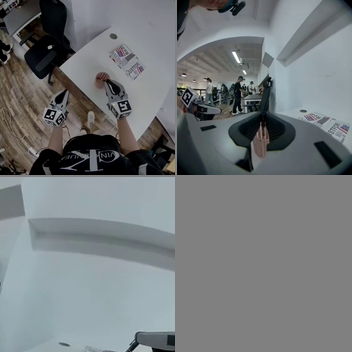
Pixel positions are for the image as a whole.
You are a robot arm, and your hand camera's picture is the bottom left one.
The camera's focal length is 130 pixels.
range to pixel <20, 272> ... 0.760 metres.
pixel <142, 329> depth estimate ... 0.666 metres.
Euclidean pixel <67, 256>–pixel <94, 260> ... 0.180 metres.
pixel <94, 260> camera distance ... 0.839 metres.
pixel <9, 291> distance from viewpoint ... 0.655 metres.
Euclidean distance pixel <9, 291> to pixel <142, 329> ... 0.823 metres.
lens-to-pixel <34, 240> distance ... 0.914 metres.
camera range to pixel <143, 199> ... 0.836 metres.
